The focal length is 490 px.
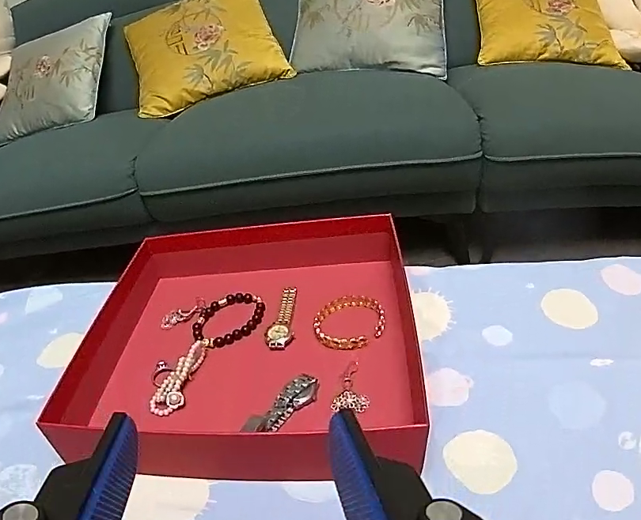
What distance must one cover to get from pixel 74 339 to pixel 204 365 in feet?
0.48

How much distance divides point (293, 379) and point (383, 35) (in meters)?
1.05

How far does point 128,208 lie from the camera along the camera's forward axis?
97.5 cm

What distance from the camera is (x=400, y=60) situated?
1152mm

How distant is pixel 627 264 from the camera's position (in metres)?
0.41

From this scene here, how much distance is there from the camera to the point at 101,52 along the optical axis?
49.62 inches

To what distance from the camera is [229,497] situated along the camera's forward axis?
26.1 centimetres

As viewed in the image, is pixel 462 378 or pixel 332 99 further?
pixel 332 99

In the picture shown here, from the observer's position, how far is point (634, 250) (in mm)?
1068

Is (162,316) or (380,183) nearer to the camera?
(162,316)

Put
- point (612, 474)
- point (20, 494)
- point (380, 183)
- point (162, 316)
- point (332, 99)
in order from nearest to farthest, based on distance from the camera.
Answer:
point (612, 474) → point (20, 494) → point (162, 316) → point (380, 183) → point (332, 99)

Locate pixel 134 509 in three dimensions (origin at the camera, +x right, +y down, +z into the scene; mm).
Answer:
(-110, 154, 255)

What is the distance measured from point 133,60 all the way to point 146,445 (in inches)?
50.98

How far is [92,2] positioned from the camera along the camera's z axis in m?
1.36

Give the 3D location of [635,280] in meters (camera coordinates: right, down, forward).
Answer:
(0.297, 0.013, 0.387)

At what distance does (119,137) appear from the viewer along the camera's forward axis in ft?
3.42

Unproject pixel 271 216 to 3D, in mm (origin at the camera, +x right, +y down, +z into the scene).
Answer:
(-99, -89, 979)

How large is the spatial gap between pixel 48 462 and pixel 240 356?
169 millimetres

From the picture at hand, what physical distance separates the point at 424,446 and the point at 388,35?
44.05 inches

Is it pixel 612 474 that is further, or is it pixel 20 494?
pixel 20 494

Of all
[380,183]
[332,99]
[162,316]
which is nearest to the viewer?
[162,316]

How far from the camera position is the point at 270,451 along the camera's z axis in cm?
25.2

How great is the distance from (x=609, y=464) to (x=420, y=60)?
1.10m
